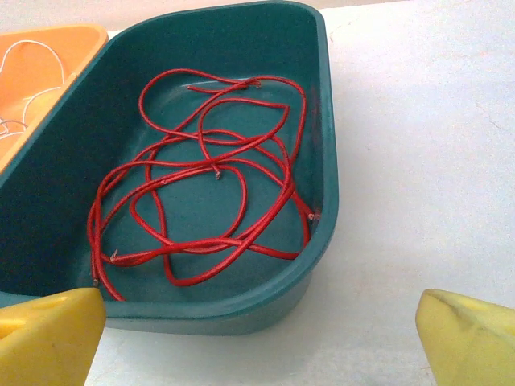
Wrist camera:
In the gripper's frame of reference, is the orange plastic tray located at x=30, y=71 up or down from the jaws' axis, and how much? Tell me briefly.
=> Move 4.0 centimetres up.
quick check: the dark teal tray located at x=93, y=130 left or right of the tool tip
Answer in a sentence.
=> The dark teal tray located at x=93, y=130 is positioned to the gripper's left.
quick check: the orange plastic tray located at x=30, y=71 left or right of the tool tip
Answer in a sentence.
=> The orange plastic tray located at x=30, y=71 is positioned to the gripper's left.
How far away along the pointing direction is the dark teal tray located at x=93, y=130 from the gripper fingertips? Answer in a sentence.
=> The approach depth from the fingertips to the dark teal tray located at x=93, y=130 is about 14.2 centimetres.
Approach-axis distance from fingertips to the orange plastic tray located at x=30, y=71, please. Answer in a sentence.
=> Only counting the approach direction, the orange plastic tray located at x=30, y=71 is forward of the fingertip plane by 25.8 centimetres.
